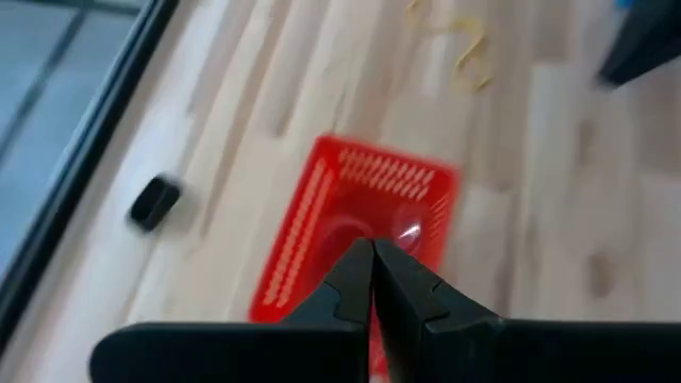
From the camera's point of view, is the spot at pixel 569,76 more than 500 mm away? True or false?
False.
How far is the spot at pixel 329,196 from where the picture was taken?
Approximately 304 mm.
Between the spot at pixel 452,59 and the spot at pixel 329,196, what's the distance?
Approximately 191 mm.
Would the spot at pixel 198,136 be more than 200 mm from the camera in this shot? True or false?
True.
Which is the closer of the two, the spot at pixel 478,153 or the spot at pixel 634,75?
The spot at pixel 634,75.
